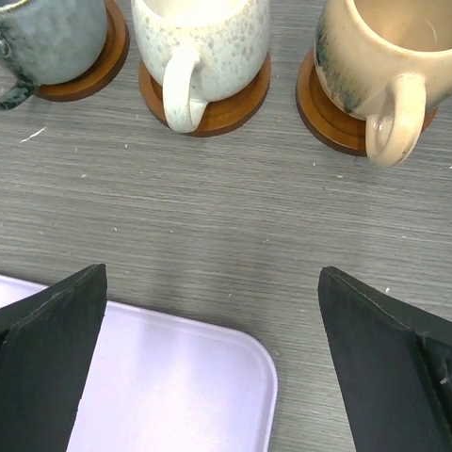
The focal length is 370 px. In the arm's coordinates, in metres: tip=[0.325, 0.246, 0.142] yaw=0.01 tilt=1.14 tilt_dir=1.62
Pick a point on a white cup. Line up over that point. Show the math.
White cup: at (203, 47)
Where the gripper would land: (229, 299)
Error right in the picture ≈ -0.008 m
Error up in the picture ≈ 0.142 m
Picture right, in the arm's axes = (cos(yaw), sin(yaw)) = (cos(0.01), sin(0.01)) = (1.000, 0.010)
Picture up, in the arm's axes = (-sin(yaw), cos(yaw)) = (-0.010, 1.000)
Move = error right × picture right + error up × picture up = -0.008 × (1.000, 0.010) + 0.142 × (-0.010, 1.000) = (-0.009, 0.142) m
Target = tip + move = (0.325, 0.246) + (-0.009, 0.142) = (0.316, 0.388) m
Distance to move = √((-0.009)² + 0.142²) = 0.142 m
Lined up before moving (within 0.02 m)? 0.142 ≥ 0.02, so no
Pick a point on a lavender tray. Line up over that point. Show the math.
Lavender tray: at (176, 383)
Where the gripper would land: (229, 299)
Error right in the picture ≈ -0.038 m
Error up in the picture ≈ -0.059 m
Picture right, in the arm's axes = (cos(yaw), sin(yaw)) = (cos(0.01), sin(0.01)) = (1.000, 0.010)
Picture up, in the arm's axes = (-sin(yaw), cos(yaw)) = (-0.010, 1.000)
Move = error right × picture right + error up × picture up = -0.038 × (1.000, 0.010) + (-0.059) × (-0.010, 1.000) = (-0.037, -0.059) m
Target = tip + move = (0.325, 0.246) + (-0.037, -0.059) = (0.288, 0.187) m
Distance to move = √((-0.037)² + (-0.059)²) = 0.070 m
Lined up before moving (within 0.02 m)? 0.070 ≥ 0.02, so no
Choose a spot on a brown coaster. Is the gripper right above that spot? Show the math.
Brown coaster: at (339, 131)
Where the gripper would land: (229, 299)
Error right in the picture ≈ 0.086 m
Error up in the picture ≈ 0.122 m
Picture right, in the arm's axes = (cos(yaw), sin(yaw)) = (cos(0.01), sin(0.01)) = (1.000, 0.010)
Picture up, in the arm's axes = (-sin(yaw), cos(yaw)) = (-0.010, 1.000)
Move = error right × picture right + error up × picture up = 0.086 × (1.000, 0.010) + 0.122 × (-0.010, 1.000) = (0.085, 0.123) m
Target = tip + move = (0.325, 0.246) + (0.085, 0.123) = (0.410, 0.369) m
Distance to move = √(0.085² + 0.123²) = 0.150 m
Lined up (within 0.02 m)? 0.150 ≥ 0.02, so no
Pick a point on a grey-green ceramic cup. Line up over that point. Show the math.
Grey-green ceramic cup: at (46, 41)
Where the gripper would land: (229, 299)
Error right in the picture ≈ -0.117 m
Error up in the picture ≈ 0.167 m
Picture right, in the arm's axes = (cos(yaw), sin(yaw)) = (cos(0.01), sin(0.01)) = (1.000, 0.010)
Picture up, in the arm's axes = (-sin(yaw), cos(yaw)) = (-0.010, 1.000)
Move = error right × picture right + error up × picture up = -0.117 × (1.000, 0.010) + 0.167 × (-0.010, 1.000) = (-0.119, 0.166) m
Target = tip + move = (0.325, 0.246) + (-0.119, 0.166) = (0.206, 0.412) m
Distance to move = √((-0.119)² + 0.166²) = 0.204 m
Lined up before moving (within 0.02 m)? 0.204 ≥ 0.02, so no
